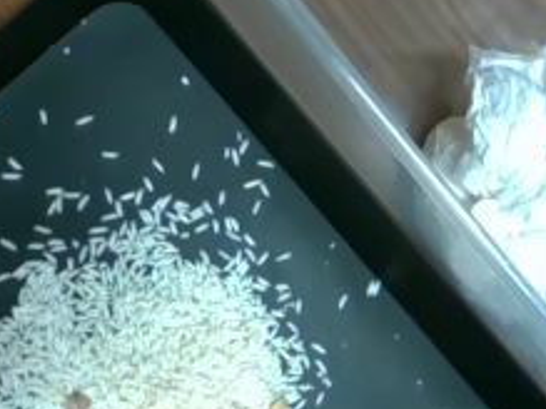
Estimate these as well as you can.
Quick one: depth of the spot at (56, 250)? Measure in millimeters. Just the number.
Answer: 304
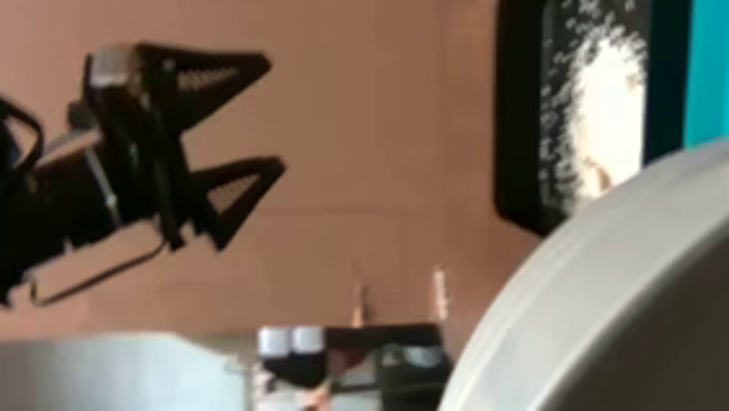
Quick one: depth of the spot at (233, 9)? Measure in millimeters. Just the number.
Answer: 1020
